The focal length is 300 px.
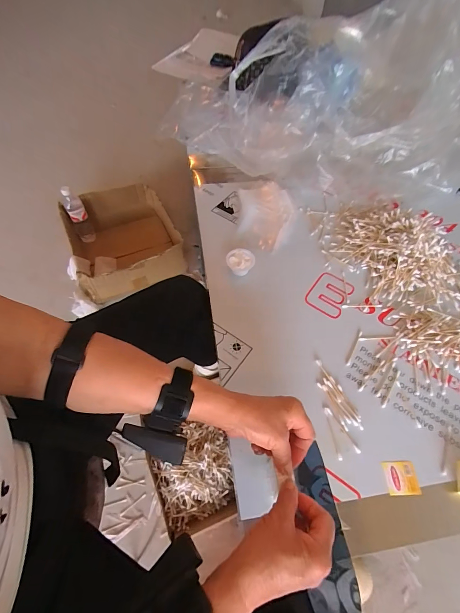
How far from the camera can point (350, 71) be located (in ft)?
2.448

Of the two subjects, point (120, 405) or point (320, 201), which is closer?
point (120, 405)

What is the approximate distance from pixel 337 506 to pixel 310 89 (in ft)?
2.882

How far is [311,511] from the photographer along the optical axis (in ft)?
1.025

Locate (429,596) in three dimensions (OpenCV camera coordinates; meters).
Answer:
(0.451, 0.658, 0.683)

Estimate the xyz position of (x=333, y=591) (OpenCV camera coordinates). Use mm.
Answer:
(120, 331, 350)

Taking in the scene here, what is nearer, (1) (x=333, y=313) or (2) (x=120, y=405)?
(2) (x=120, y=405)

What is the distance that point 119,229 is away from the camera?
120.0cm

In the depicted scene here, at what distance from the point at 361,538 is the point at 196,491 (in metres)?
0.450

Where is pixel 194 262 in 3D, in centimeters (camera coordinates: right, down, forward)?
(-13.6, -16.8, 114.1)

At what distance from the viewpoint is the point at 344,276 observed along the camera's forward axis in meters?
0.588

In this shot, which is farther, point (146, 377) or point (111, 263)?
point (111, 263)

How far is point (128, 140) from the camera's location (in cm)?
155.9

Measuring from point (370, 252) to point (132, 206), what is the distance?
0.934 m

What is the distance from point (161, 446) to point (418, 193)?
74.9cm

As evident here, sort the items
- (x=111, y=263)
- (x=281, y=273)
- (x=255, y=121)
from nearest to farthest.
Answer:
(x=281, y=273) → (x=255, y=121) → (x=111, y=263)

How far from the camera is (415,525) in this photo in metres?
0.382

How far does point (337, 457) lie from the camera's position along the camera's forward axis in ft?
1.386

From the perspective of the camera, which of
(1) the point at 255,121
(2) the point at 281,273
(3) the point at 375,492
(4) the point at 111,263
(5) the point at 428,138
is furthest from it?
(4) the point at 111,263

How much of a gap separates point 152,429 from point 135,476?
57.9 cm

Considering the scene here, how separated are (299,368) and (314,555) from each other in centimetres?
25.6

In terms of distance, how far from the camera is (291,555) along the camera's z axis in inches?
10.37

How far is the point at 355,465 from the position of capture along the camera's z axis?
1.366 ft
